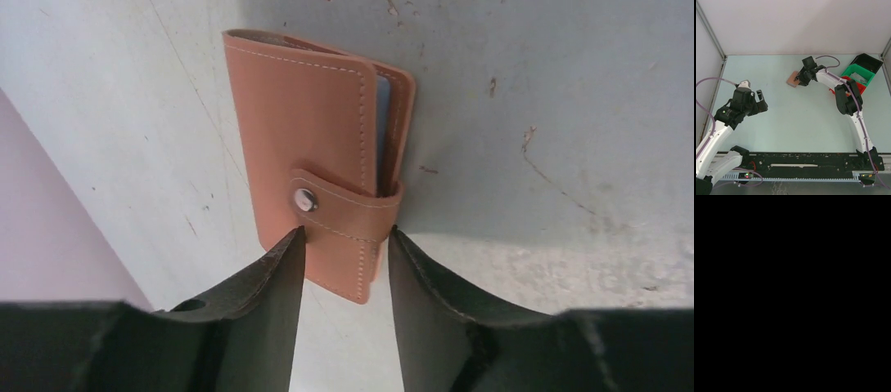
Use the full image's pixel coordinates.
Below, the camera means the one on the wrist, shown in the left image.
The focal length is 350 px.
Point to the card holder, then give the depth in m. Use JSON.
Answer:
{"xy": [316, 123], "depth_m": 0.114}

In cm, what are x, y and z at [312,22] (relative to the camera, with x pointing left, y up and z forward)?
(1.4, 6.3, 12.7)

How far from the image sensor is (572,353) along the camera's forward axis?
1.27 inches

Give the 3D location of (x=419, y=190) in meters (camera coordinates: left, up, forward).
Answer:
(-0.027, 0.002, 0.136)

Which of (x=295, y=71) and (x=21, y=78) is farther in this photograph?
(x=21, y=78)

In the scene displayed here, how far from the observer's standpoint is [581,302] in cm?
11.9

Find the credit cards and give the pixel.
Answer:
[381,134]

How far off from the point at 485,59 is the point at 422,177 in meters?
0.05

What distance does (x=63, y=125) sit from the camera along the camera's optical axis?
367 mm

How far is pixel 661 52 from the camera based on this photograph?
7.8 cm

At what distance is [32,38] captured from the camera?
0.979 feet

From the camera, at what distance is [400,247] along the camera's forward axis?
4.75 inches

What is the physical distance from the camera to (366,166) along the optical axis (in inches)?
4.43

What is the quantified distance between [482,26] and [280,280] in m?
0.09

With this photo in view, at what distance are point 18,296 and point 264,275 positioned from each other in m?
0.59

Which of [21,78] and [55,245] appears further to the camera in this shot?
[55,245]

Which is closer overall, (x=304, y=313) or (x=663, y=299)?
(x=663, y=299)

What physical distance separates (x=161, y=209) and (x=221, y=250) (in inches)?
3.26

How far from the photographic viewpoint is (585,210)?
0.10 meters
